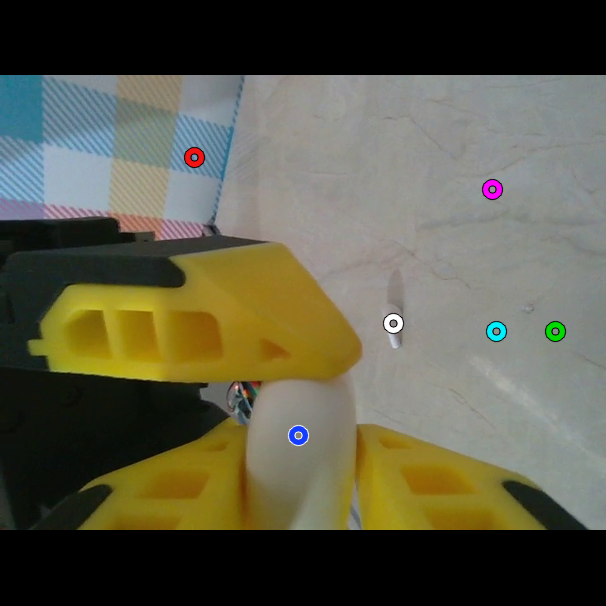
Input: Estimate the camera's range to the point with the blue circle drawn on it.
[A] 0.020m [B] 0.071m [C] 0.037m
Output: [B]
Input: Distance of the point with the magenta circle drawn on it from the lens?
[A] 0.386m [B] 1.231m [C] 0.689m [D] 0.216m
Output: [D]
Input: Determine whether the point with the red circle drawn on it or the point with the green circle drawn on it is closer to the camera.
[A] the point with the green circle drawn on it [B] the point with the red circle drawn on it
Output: [A]
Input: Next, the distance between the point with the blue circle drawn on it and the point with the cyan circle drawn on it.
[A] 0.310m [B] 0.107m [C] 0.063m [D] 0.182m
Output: [D]
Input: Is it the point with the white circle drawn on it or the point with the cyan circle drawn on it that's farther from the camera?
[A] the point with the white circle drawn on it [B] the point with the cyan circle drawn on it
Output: [A]
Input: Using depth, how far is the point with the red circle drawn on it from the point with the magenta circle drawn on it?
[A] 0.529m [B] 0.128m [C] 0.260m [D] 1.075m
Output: [A]
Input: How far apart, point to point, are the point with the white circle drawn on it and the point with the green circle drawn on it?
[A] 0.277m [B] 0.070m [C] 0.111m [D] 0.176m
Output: [C]
